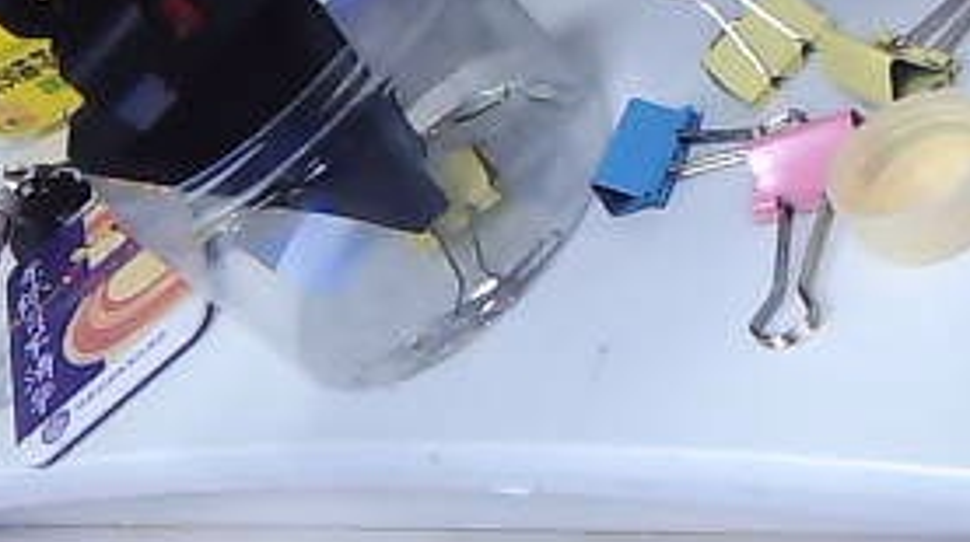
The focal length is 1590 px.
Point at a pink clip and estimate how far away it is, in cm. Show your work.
Pixel: (793, 155)
Endpoints: (796, 122), (817, 207)
Apparent size = √((817 - 796)² + (207 - 122)²) = 88 px
Real size ≈ 1.8 cm
Distance from the camera = focal length × real size / apparent size = 1590 × 1.8 / 88 = 32.5 cm
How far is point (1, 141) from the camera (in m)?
0.627
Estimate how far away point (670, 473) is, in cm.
29.2
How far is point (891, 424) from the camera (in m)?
0.263
